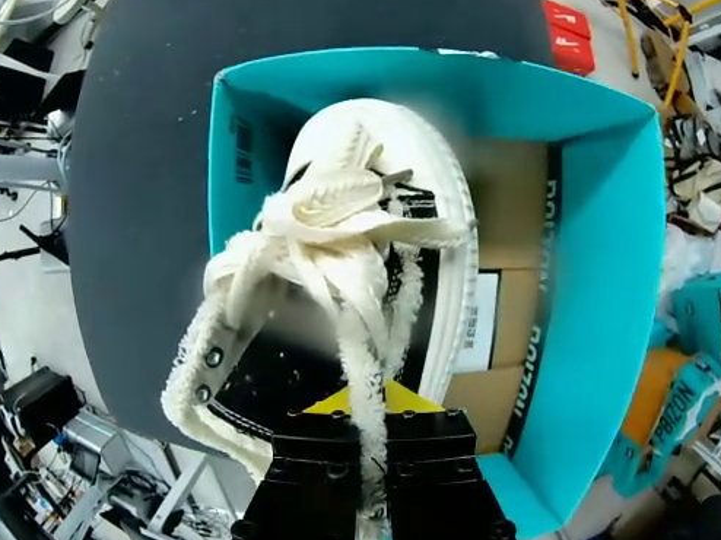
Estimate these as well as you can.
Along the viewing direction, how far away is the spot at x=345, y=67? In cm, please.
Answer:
approximately 14.1 centimetres
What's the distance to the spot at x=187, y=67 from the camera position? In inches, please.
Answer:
approximately 10.6 inches
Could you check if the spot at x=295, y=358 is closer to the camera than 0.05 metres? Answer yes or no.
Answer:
no
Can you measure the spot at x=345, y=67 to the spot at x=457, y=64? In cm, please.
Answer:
approximately 6.1 centimetres
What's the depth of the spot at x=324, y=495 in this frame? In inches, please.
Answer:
approximately 2.4 inches
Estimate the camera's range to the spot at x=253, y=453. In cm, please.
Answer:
approximately 9.3 centimetres
